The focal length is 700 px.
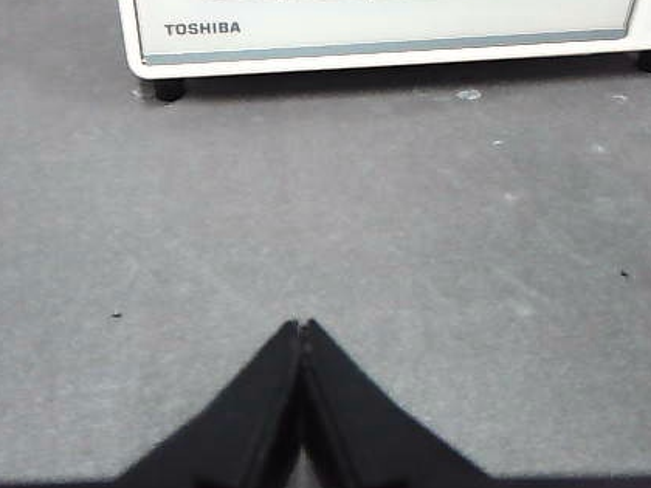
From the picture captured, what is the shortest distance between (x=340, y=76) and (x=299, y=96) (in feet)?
0.125

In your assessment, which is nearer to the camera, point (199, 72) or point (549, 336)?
point (549, 336)

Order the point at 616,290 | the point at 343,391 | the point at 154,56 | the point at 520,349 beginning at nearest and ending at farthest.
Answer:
the point at 343,391, the point at 520,349, the point at 616,290, the point at 154,56

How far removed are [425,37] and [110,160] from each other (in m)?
0.194

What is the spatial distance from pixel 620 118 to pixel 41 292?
0.335 meters

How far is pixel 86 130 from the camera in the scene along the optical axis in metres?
0.396

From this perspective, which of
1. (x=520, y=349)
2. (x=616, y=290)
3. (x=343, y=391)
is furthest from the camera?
(x=616, y=290)

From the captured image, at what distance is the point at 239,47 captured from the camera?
0.391 metres

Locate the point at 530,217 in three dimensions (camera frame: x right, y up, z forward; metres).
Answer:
(0.100, 0.013, 0.346)

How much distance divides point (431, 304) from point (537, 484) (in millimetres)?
242

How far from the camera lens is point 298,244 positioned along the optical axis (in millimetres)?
325

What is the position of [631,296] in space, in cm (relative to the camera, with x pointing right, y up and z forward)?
(12.9, -2.2, 30.6)

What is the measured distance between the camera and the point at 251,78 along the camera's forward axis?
452 millimetres

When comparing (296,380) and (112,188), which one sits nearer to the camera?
(296,380)

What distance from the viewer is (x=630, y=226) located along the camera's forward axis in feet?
1.123

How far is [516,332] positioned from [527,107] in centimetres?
19.1

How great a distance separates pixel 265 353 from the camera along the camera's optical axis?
114mm

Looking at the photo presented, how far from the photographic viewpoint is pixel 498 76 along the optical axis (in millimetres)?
461

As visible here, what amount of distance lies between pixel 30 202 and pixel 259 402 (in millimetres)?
285

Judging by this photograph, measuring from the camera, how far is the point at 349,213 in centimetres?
34.5

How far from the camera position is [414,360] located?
10.83 inches

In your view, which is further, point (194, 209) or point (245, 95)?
point (245, 95)

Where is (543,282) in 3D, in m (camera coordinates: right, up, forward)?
(0.094, -0.017, 0.311)
